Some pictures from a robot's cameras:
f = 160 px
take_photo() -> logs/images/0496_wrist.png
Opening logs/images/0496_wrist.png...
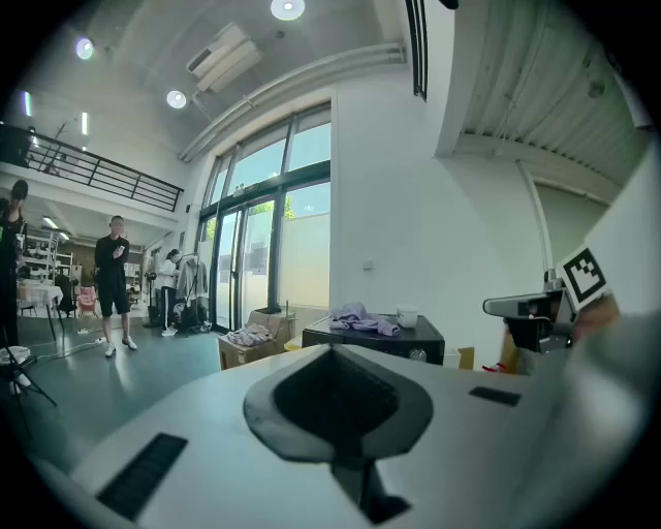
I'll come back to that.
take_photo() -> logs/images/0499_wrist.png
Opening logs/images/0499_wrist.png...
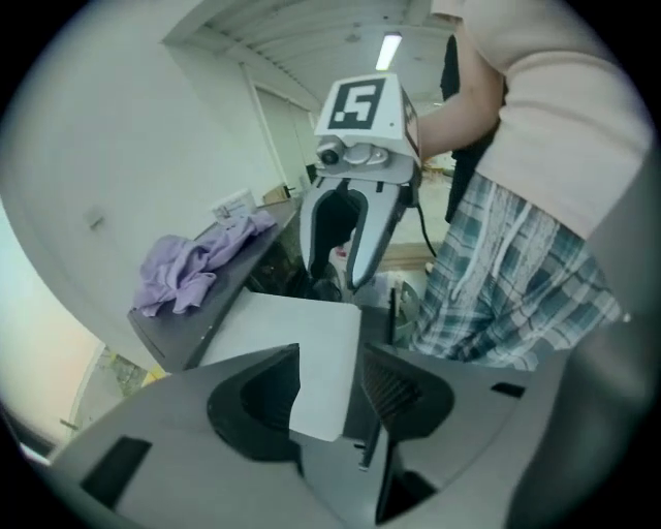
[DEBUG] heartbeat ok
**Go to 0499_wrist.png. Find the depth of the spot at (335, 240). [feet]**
0.6 feet.

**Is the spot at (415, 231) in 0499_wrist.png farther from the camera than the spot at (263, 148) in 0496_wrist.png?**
No.

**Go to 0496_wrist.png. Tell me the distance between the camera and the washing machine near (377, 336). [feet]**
1.8 feet.

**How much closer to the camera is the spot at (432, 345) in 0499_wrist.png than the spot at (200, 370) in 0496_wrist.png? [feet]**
3.1 feet.

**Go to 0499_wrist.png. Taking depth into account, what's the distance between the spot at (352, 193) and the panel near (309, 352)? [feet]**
0.7 feet.

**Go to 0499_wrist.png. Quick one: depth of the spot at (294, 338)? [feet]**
0.7 feet.

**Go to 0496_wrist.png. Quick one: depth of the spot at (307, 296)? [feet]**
6.5 feet.

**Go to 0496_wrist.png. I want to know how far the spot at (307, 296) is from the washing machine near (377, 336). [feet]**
4.9 feet.

